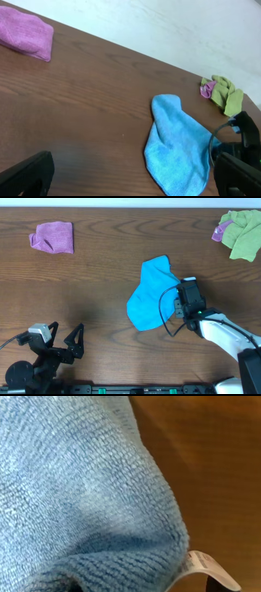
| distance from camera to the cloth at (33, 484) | 12 centimeters |
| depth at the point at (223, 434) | 13 centimeters |
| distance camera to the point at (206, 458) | 12 centimeters |
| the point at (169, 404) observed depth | 13 centimeters |
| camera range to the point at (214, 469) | 12 centimeters |
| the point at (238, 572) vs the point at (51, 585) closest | the point at (51, 585) |
